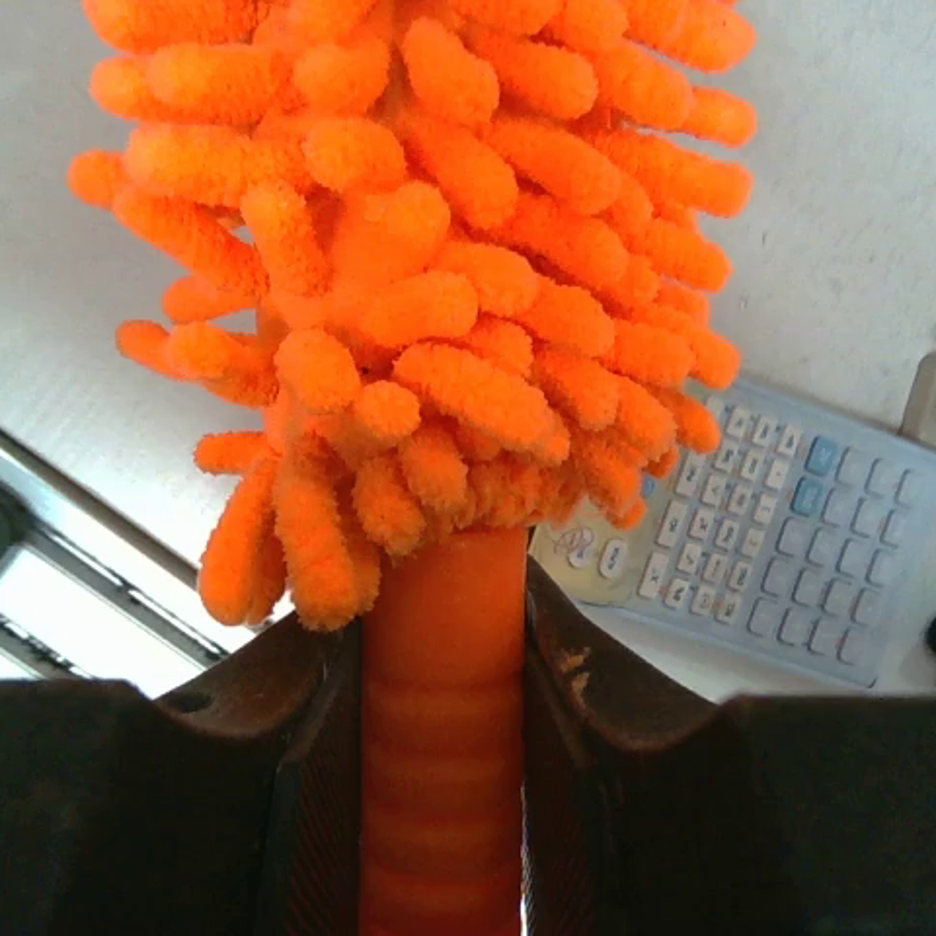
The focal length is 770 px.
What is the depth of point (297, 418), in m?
0.095
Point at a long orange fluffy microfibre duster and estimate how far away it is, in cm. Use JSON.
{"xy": [447, 195], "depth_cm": 8.8}
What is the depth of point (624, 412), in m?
0.098
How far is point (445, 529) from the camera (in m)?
0.094
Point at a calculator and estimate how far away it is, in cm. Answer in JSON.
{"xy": [777, 546], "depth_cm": 23.4}
